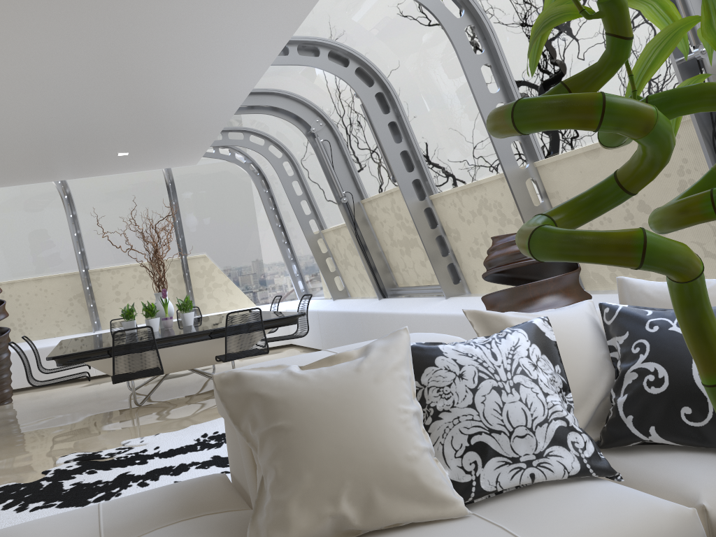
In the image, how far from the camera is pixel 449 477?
167 cm

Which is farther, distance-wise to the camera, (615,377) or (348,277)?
(348,277)

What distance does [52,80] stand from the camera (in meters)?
4.72

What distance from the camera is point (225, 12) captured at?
3.99 metres

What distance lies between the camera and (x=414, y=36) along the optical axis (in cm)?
510

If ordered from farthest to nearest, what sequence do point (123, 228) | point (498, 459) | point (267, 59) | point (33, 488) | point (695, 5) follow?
point (123, 228) > point (267, 59) > point (33, 488) > point (695, 5) > point (498, 459)

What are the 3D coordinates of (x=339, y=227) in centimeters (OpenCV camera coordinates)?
(-24, -54, 817)

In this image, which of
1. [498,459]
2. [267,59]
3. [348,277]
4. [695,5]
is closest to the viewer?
[498,459]

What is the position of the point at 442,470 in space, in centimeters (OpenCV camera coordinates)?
(23, 55, 168)

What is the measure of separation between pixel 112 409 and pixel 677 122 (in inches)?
281

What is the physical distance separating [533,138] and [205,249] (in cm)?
689

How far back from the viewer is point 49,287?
9.85 metres

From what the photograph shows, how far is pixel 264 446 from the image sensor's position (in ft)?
5.46

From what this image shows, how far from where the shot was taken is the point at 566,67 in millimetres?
4043

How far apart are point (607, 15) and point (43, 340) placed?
10833 mm

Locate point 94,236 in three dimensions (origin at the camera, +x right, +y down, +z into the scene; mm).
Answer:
(-4187, -506, 9863)

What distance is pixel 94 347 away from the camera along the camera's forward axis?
589cm

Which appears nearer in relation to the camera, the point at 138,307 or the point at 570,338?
the point at 570,338

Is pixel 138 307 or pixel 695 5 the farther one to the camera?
pixel 138 307

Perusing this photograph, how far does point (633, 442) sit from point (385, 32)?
4.26 metres

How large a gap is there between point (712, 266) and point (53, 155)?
6.59 meters

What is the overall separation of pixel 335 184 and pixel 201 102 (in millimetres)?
1905

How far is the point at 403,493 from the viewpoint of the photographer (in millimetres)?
1578
